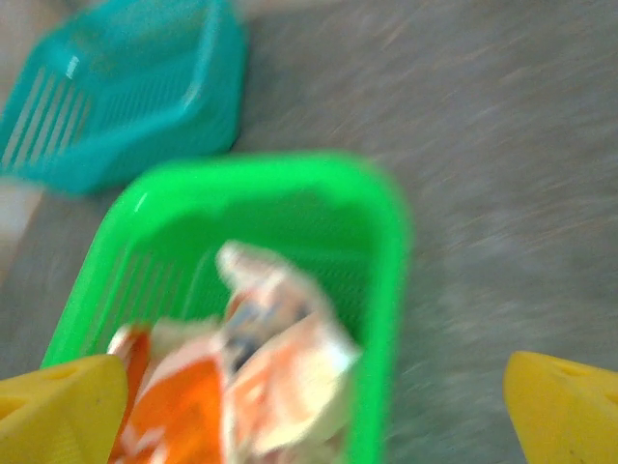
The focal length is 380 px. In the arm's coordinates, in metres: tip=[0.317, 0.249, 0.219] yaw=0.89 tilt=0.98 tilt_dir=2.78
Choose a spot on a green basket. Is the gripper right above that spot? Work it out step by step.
Green basket: at (323, 210)
Going straight down, the gripper lands at: (438, 398)
Gap right in the picture ≈ -0.056 m
Gap up in the picture ≈ 0.127 m
Picture right, in the arm's axes = (cos(yaw), sin(yaw)) = (cos(0.89), sin(0.89)) = (0.629, 0.777)
Picture up, in the arm's axes = (-sin(yaw), cos(yaw)) = (-0.777, 0.629)
Move = gap right · picture right + gap up · picture up = -0.056 · (0.629, 0.777) + 0.127 · (-0.777, 0.629) = (-0.134, 0.036) m
New position = tip + move = (0.317, 0.249) + (-0.134, 0.036) = (0.183, 0.285) m
Distance to move = √((-0.134)² + 0.036²) = 0.139 m
Lined up (within 0.02 m)? 0.139 ≥ 0.02, so no
